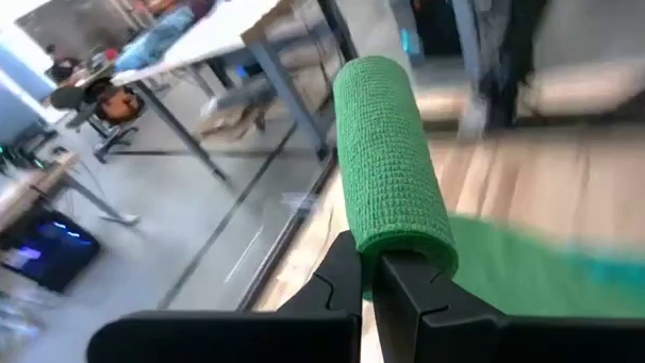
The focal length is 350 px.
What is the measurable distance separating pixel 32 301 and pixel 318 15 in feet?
10.26

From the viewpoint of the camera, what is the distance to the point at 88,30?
13.575 ft

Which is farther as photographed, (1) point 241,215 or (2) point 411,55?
(2) point 411,55

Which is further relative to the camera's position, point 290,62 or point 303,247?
point 290,62

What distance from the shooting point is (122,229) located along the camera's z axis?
10.099 ft

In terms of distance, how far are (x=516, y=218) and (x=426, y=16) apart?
2242 millimetres

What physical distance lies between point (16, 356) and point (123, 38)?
11.412 ft

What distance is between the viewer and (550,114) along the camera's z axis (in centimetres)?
63.5

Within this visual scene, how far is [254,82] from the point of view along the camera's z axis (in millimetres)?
2584

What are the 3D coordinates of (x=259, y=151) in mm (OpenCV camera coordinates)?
(-536, -251, 2944)

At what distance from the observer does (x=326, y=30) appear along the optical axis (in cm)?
199.8

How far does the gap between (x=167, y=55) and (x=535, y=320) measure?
1.99 metres

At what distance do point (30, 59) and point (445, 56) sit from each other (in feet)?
15.28

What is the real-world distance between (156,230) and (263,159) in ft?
3.39

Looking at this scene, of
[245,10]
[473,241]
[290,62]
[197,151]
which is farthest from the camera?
[197,151]

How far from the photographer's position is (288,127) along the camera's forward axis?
9.908ft

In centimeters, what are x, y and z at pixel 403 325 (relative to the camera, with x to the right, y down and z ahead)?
(1.6, 2.9, 6.8)

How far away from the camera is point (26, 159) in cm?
278.3

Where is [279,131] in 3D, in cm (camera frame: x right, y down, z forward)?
(-37.4, -43.4, 302.4)

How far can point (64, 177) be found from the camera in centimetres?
284.1

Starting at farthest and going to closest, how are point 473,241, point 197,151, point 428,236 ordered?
point 197,151 → point 473,241 → point 428,236

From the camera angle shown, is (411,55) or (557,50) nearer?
(557,50)

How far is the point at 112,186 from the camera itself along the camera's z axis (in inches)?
153.28
